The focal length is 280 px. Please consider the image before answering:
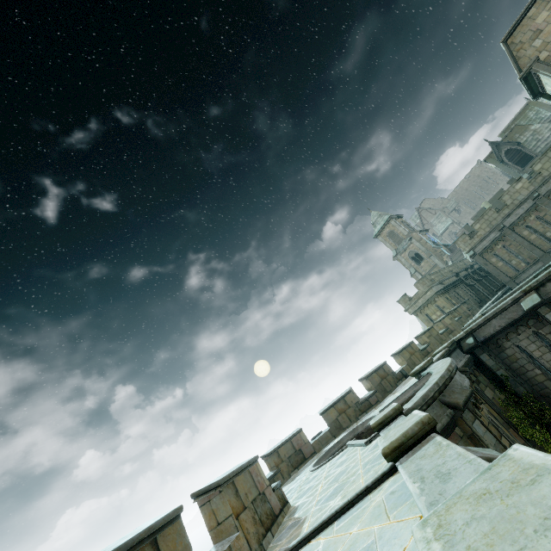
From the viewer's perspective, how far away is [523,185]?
914 inches

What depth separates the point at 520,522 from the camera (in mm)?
1218

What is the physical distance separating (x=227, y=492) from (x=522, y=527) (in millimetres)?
5732

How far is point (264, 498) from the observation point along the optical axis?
21.2 feet

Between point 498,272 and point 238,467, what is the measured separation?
29.1 meters

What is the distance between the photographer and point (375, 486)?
4168mm

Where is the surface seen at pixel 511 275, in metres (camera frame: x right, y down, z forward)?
(21.42, 0.04, 24.97)

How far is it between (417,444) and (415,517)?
1.41 m

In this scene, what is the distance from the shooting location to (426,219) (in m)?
79.2

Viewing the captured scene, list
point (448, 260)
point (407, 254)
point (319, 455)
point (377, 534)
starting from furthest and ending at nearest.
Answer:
point (407, 254) → point (448, 260) → point (319, 455) → point (377, 534)

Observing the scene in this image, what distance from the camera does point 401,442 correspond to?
13.0ft

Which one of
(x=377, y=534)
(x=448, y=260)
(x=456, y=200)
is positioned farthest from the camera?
(x=456, y=200)

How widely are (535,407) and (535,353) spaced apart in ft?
8.12

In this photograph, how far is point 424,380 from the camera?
1108 cm

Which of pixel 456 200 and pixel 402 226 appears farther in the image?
pixel 456 200

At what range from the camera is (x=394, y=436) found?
418cm

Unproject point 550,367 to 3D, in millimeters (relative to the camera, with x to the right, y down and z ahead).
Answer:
(12356, 4119, 12375)

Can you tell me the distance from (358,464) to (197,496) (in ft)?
11.5

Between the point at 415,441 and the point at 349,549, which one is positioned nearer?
the point at 349,549

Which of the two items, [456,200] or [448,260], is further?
[456,200]

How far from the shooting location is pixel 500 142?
36844mm

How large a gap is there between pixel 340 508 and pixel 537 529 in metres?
3.94

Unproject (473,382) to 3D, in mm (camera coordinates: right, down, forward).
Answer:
(9452, 5128, 13180)
